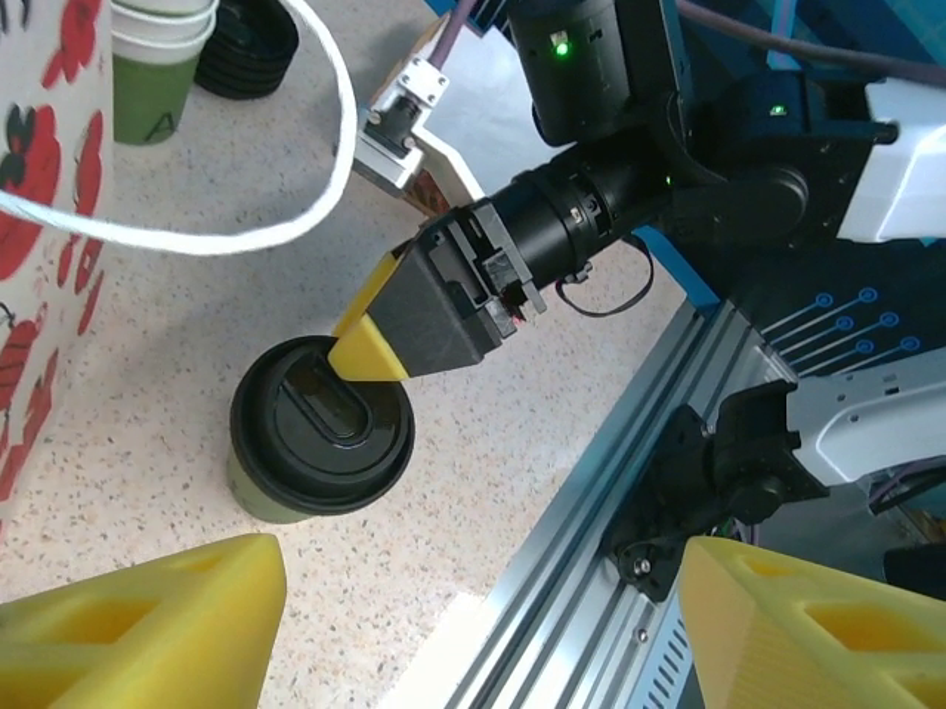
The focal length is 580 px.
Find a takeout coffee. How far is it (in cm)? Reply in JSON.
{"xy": [318, 436], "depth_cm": 25.9}
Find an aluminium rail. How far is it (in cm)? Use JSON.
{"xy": [621, 488], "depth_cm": 50.2}
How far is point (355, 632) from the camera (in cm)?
34.4
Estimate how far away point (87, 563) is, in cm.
29.4
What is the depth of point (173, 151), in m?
0.421
